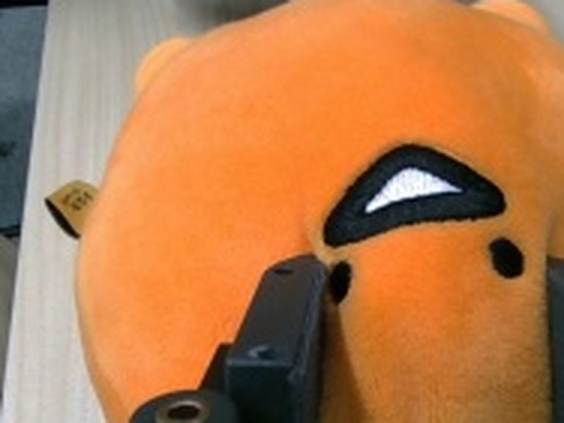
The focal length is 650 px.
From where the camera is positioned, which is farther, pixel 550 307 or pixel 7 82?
pixel 7 82

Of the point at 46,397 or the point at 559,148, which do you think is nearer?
the point at 559,148

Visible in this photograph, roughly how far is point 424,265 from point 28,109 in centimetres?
149.1

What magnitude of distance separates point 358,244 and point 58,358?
6.22 inches

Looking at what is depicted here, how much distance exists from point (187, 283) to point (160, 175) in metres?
0.019

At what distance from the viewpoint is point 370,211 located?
0.280 feet

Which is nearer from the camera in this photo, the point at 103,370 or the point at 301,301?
the point at 301,301

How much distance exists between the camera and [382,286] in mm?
82

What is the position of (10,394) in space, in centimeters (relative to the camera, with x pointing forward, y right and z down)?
(20.9, -8.3, 5.7)

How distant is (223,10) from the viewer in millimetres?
331

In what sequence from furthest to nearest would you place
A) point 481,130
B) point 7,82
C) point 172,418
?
point 7,82, point 481,130, point 172,418

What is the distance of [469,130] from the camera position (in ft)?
0.288

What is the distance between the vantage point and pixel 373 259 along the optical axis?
8.4 cm

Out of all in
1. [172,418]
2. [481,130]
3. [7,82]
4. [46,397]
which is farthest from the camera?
[7,82]

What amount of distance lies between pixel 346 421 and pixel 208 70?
0.217ft

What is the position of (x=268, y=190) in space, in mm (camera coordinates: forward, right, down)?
(95, -2, -3)

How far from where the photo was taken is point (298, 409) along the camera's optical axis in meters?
0.068

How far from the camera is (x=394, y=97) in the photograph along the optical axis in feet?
0.299

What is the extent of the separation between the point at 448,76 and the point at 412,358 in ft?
0.136

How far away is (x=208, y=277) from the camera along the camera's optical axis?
0.313 ft

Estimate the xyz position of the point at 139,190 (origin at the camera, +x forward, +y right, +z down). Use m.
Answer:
(0.109, -0.023, -0.003)

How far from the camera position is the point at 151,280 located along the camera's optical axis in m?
0.100

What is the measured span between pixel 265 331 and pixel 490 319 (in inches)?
1.15
